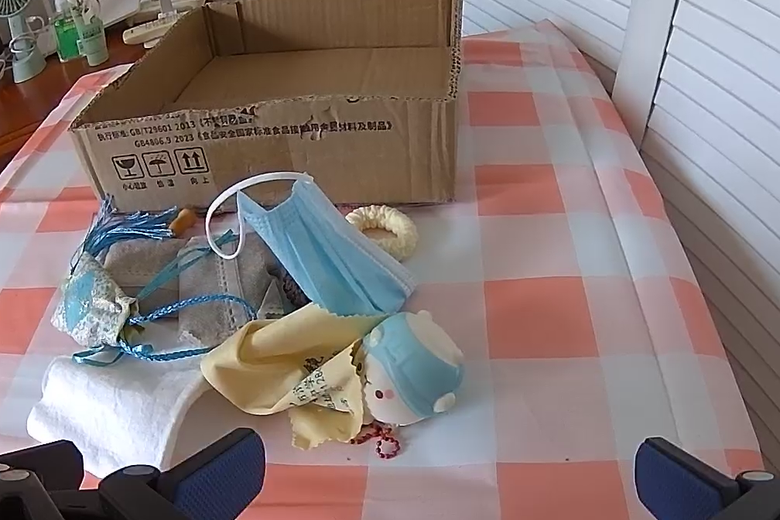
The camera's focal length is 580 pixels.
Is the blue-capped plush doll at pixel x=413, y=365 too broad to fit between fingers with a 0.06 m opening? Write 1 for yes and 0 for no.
0
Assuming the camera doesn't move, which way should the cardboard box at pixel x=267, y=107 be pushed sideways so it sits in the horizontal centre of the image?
right
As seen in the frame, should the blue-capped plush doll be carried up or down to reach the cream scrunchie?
up
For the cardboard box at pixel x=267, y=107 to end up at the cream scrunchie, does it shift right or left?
right
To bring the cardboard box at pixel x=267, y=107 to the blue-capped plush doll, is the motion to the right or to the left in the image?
right
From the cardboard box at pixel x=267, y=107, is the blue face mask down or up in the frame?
down
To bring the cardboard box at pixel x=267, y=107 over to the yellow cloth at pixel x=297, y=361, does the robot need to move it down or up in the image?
down
